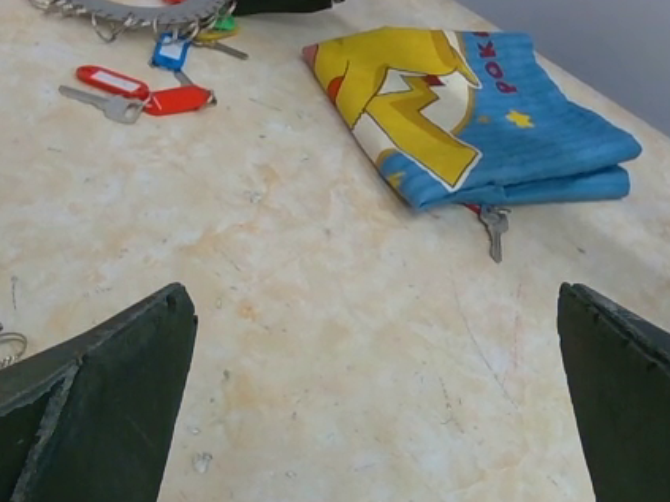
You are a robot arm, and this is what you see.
<question>What's the camera depth reading for the red key located at x=102, y=78?</question>
<answer>0.412 metres</answer>
<question>Which way should I jog the tool to line it up with the red key located at x=102, y=78, left or right?</question>
<answer>Left</answer>
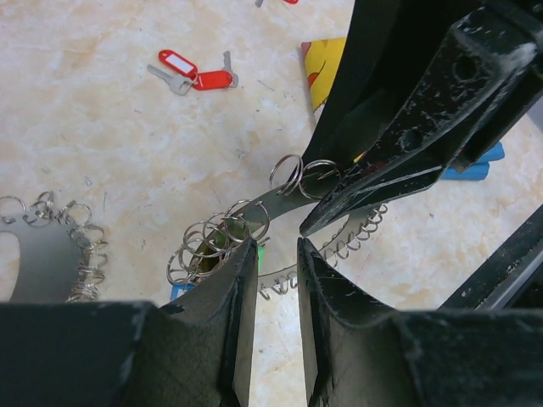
<question>What's the camera depth reading for the bare silver key located at x=226, y=68?</question>
<answer>0.398 metres</answer>
<question>Which way should I jog the tool to line it up with the bare silver key located at x=226, y=68, left or right?</question>
<answer>Left</answer>
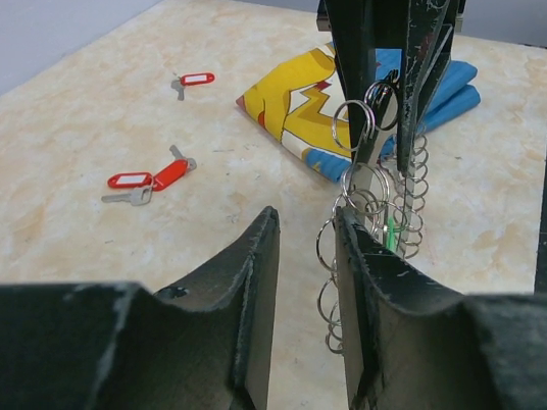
<question>What's the camera depth reading for the red key located at x=129, y=180?</question>
<answer>0.425 metres</answer>
<question>Which way should I jog the tool to line it up with the red key located at x=129, y=180, left or right?</question>
<answer>Left</answer>
